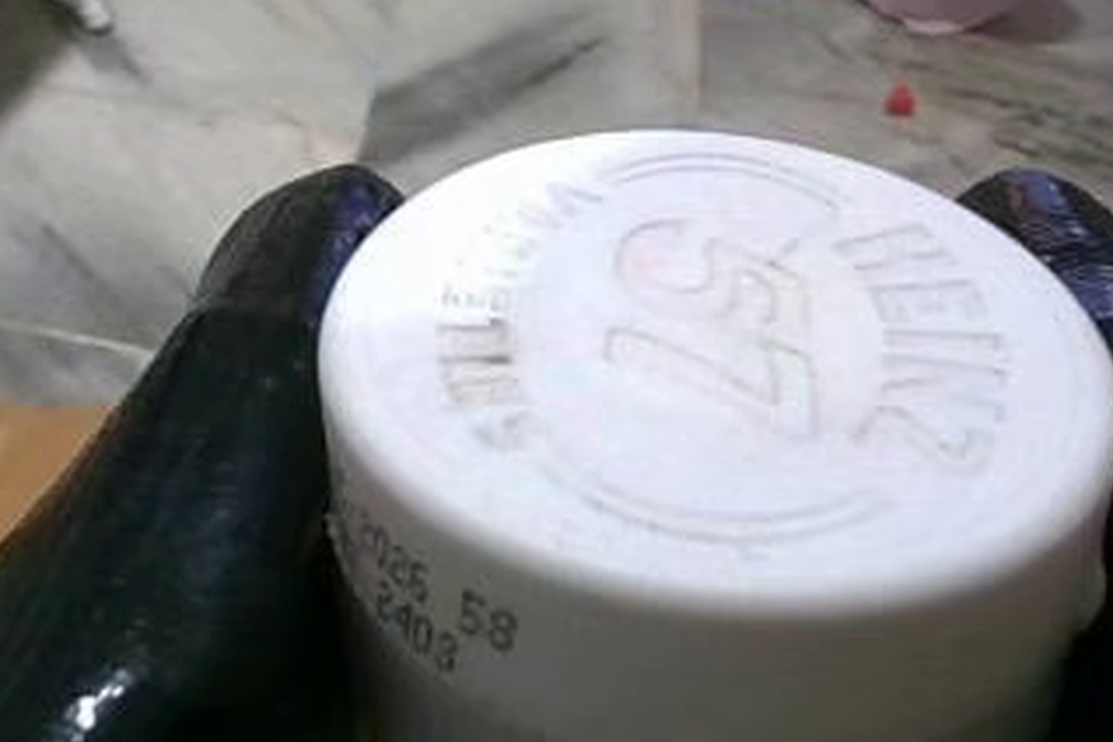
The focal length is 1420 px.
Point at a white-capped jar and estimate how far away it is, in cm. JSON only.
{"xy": [719, 460], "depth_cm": 5.9}
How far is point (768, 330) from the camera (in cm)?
6.6
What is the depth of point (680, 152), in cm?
7.9
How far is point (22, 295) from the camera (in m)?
1.038
